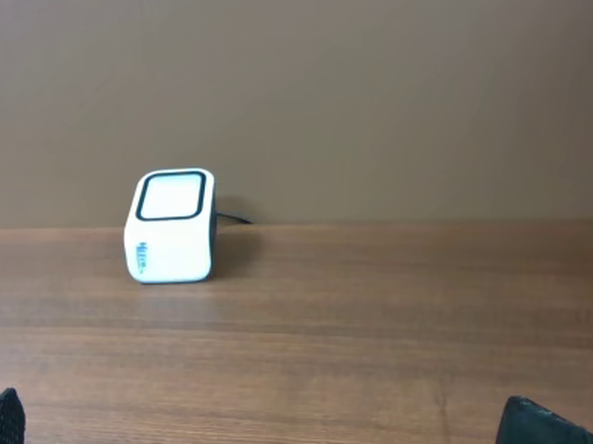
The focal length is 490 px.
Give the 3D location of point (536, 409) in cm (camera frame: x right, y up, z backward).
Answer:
(4.1, -3.3, -8.7)

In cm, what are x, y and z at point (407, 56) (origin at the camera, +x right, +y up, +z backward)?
(11.7, 17.7, -54.1)

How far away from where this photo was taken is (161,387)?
36.4 centimetres

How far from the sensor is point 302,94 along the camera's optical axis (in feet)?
1.853

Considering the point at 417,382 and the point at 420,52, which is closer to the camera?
the point at 417,382

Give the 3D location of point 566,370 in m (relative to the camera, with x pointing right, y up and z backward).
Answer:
(0.198, -0.110, -0.371)

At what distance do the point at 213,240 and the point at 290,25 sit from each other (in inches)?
9.63

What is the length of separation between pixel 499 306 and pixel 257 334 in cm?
21.8

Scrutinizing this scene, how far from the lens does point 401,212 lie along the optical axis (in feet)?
2.033

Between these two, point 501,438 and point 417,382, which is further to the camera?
point 417,382

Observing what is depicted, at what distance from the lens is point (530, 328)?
0.420m

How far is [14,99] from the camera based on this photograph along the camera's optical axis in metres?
0.589

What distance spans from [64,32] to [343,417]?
0.509 m

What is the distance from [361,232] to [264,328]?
21.6 centimetres

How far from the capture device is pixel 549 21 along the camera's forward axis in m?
0.519

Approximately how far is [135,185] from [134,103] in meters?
0.106

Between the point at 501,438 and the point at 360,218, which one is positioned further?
the point at 360,218

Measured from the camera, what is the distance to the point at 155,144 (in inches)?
23.70

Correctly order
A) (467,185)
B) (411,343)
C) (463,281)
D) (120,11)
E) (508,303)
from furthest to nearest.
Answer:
1. (467,185)
2. (120,11)
3. (463,281)
4. (508,303)
5. (411,343)

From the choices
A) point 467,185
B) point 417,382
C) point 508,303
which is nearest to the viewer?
point 417,382

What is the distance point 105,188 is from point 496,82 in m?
0.484

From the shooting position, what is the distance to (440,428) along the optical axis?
323 mm

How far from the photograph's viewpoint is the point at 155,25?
1.777 feet
